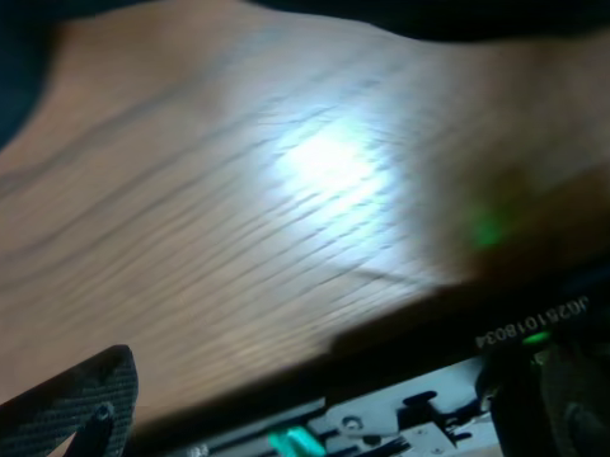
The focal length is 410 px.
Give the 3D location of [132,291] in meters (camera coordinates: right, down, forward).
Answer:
(-0.077, 0.028, 0.192)

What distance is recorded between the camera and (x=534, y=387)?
147mm

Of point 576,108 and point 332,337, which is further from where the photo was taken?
point 332,337

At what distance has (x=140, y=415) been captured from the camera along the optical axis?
250 millimetres

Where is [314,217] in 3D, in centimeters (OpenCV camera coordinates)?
(0.4, -0.4, 16.1)

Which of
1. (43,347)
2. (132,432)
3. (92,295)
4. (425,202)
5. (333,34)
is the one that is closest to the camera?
(333,34)

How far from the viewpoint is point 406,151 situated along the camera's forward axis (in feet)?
0.467

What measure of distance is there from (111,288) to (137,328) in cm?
2.6

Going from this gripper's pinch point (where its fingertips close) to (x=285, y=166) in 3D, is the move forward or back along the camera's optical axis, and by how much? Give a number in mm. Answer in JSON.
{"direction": "forward", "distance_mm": 55}

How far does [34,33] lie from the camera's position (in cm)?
13.1

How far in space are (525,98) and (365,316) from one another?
0.113 m

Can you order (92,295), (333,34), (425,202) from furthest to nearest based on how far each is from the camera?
(92,295) > (425,202) > (333,34)

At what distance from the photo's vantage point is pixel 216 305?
193 mm

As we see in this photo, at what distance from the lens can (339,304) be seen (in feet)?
0.613

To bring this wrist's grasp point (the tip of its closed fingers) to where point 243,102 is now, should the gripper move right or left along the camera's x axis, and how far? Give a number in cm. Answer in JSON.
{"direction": "left", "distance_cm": 2.7}

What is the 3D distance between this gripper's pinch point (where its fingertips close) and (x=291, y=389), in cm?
13.1

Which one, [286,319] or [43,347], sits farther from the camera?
[43,347]

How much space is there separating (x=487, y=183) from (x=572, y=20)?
0.185 ft

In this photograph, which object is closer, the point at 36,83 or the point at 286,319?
the point at 36,83

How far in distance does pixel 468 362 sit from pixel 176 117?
0.475ft

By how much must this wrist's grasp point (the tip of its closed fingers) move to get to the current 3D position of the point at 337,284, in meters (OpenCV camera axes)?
(0.008, -0.010, 0.086)

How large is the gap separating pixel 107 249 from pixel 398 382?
13.6 cm

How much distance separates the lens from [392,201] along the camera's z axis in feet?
0.506

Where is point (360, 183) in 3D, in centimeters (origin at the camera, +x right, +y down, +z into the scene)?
(2.1, -1.7, 15.1)

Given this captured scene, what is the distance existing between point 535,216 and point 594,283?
0.122 feet

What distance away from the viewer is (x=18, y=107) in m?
0.145

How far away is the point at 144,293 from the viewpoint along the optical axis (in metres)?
0.192
